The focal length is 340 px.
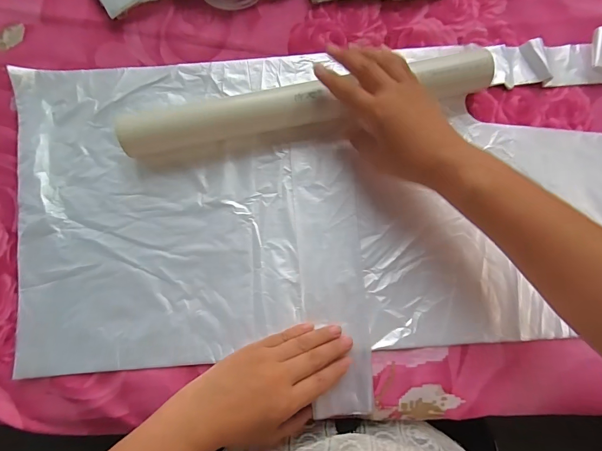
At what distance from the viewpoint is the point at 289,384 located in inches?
10.93

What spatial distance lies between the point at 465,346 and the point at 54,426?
40.1 cm

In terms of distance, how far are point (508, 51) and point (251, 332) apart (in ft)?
1.285

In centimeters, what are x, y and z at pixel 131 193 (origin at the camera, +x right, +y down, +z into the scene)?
(-17.1, -3.2, 34.6)

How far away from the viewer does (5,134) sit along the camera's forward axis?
13.60 inches

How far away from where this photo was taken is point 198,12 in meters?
0.368

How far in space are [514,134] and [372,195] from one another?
159 millimetres

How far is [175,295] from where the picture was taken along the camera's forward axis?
333 millimetres

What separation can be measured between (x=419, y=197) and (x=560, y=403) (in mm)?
233

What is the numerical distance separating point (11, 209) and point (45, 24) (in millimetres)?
200

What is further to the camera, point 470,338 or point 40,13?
point 40,13

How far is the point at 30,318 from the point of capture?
321 mm

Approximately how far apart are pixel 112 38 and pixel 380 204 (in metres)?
0.331

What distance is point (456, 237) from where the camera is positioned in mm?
342

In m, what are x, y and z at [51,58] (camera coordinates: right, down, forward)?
(-0.259, -0.174, 0.356)

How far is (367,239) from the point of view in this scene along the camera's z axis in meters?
0.339

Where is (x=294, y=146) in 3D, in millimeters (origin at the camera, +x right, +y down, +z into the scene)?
(-6, -81, 351)

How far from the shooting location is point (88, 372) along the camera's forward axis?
32.4cm

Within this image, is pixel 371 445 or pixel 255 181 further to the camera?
pixel 255 181

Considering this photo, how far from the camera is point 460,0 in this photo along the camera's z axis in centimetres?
37.3

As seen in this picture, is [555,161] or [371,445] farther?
[555,161]

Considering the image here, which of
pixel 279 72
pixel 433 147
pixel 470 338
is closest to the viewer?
pixel 433 147

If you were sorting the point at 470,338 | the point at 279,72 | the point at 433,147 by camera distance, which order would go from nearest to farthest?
1. the point at 433,147
2. the point at 470,338
3. the point at 279,72
